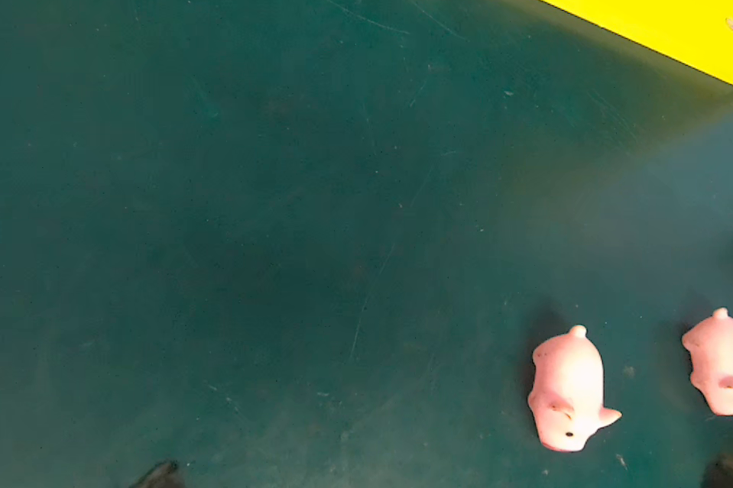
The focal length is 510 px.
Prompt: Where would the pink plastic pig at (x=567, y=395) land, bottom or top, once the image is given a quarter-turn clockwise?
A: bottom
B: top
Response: A

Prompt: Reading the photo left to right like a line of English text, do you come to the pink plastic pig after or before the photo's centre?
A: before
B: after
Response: B

